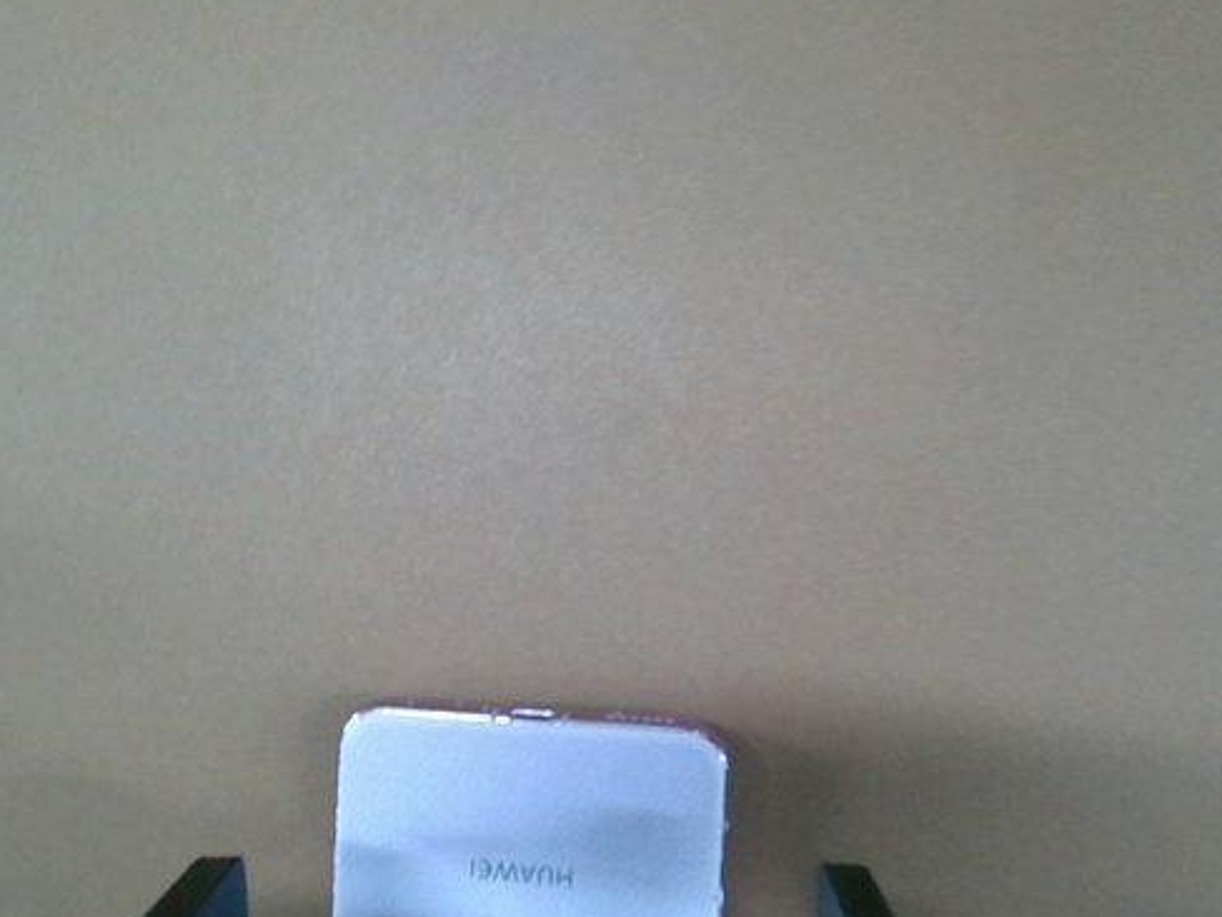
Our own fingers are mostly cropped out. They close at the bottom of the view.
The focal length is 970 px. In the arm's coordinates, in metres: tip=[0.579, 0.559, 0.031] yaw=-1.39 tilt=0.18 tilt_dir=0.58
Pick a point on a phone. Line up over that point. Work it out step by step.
Phone: at (529, 850)
Spot straight below the gripper: (553, 858)
Error right in the picture ≈ -0.004 m
Error up in the picture ≈ 0.002 m
Picture right, in the arm's axes = (cos(yaw), sin(yaw)) = (cos(-1.39), sin(-1.39)) = (0.180, -0.984)
Picture up, in the arm's axes = (-sin(yaw), cos(yaw)) = (0.984, 0.180)
Move = error right × picture right + error up × picture up = -0.004 × (0.180, -0.984) + 0.002 × (0.984, 0.180) = (0.001, 0.004) m
Target = tip + move = (0.579, 0.559) + (0.001, 0.004) = (0.580, 0.563) m
Length of the move = √(0.001² + 0.004²) = 0.004 m
Already lined up (within 0.02 m)? 0.004 < 0.02, so yes
